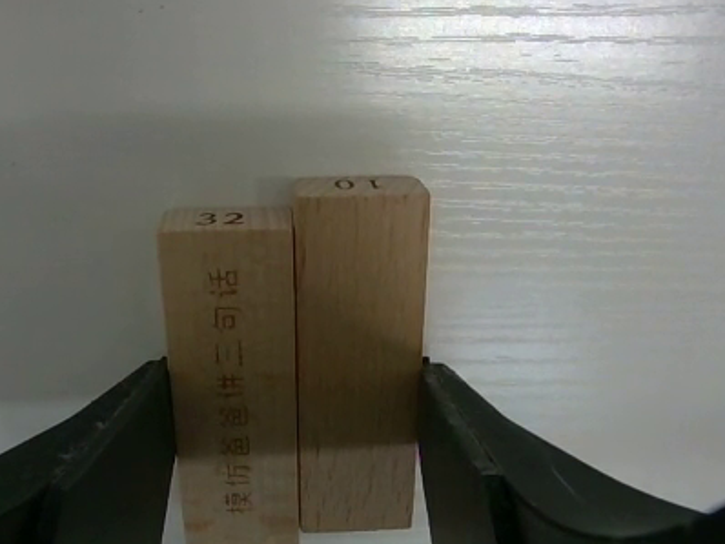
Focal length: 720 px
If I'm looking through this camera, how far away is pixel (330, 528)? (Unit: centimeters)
approx. 15 centimetres
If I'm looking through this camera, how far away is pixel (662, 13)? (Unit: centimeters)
approx. 14 centimetres
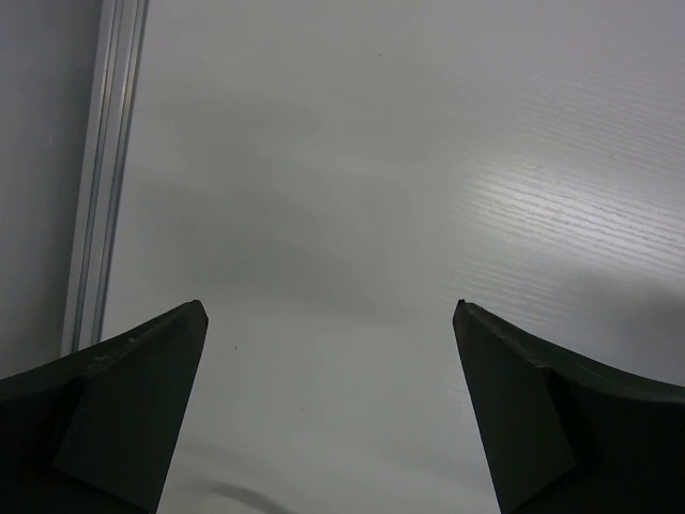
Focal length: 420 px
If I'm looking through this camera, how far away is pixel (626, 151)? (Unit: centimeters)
approx. 26 centimetres
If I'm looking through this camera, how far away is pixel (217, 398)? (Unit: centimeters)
approx. 33 centimetres
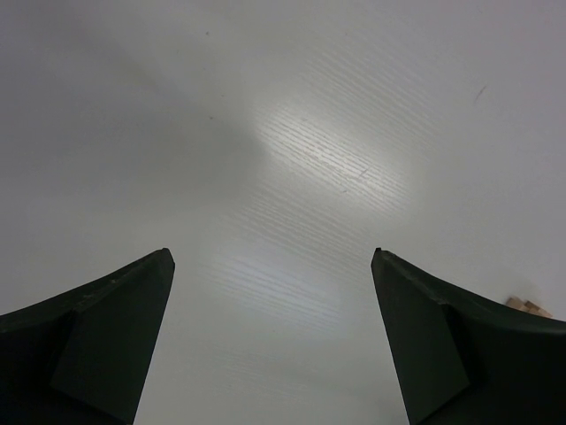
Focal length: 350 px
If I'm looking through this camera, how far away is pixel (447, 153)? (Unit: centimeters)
approx. 29 centimetres
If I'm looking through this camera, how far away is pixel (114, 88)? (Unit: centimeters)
approx. 22 centimetres
